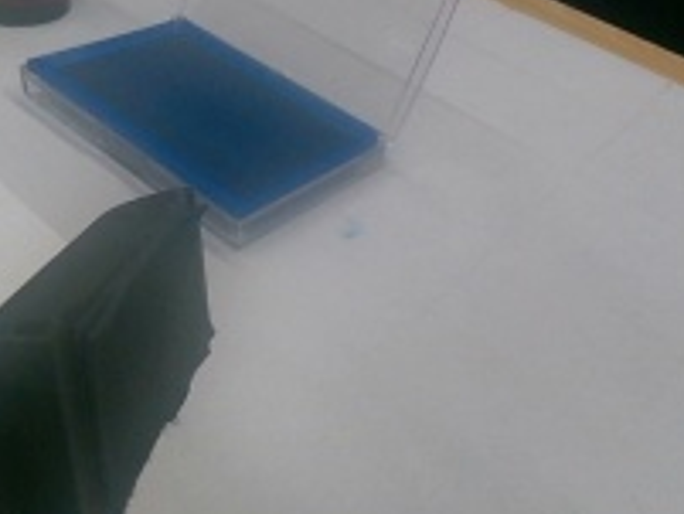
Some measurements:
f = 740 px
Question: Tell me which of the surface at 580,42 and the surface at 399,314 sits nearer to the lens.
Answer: surface at 399,314

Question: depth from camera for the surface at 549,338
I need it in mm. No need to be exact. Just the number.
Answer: 264

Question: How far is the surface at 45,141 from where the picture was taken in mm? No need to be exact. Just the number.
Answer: 311

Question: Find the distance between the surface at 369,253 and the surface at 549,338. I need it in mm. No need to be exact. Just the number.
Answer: 75

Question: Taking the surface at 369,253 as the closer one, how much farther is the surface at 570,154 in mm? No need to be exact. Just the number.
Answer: 74

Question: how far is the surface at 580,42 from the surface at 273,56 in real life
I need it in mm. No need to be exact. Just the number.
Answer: 215

